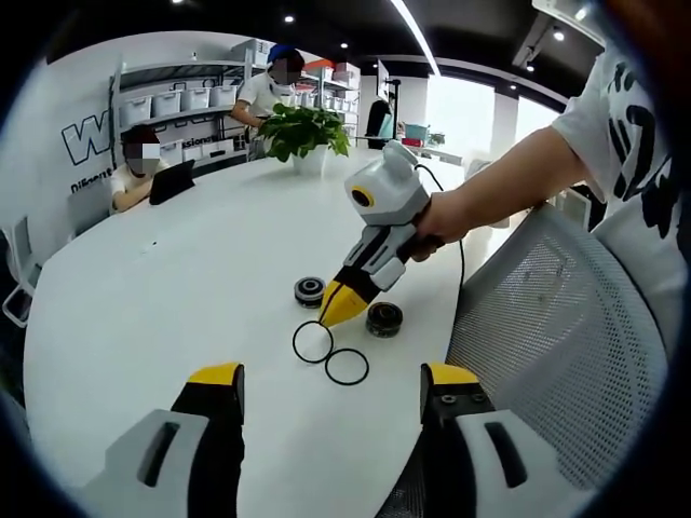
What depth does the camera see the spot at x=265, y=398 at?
18.0 cm
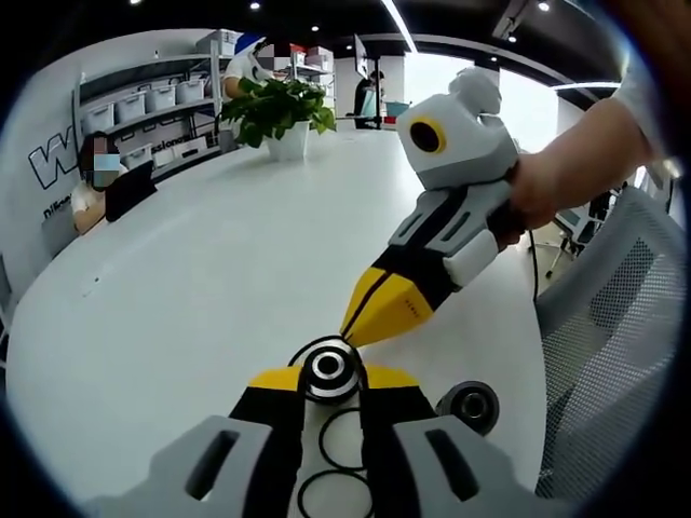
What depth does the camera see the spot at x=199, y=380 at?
13.3 cm
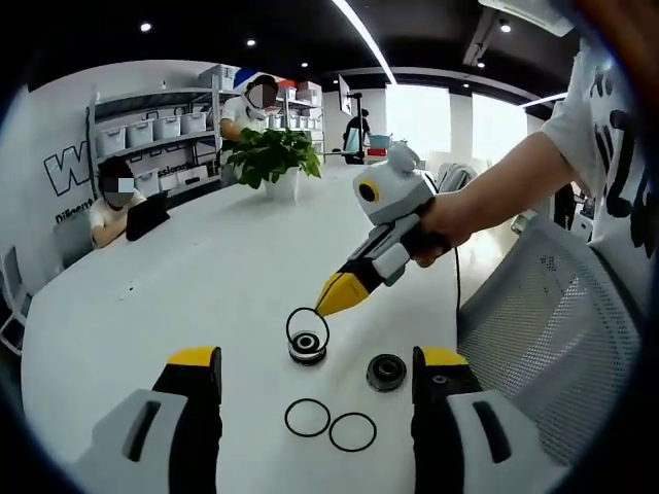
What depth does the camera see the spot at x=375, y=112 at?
457.8 cm
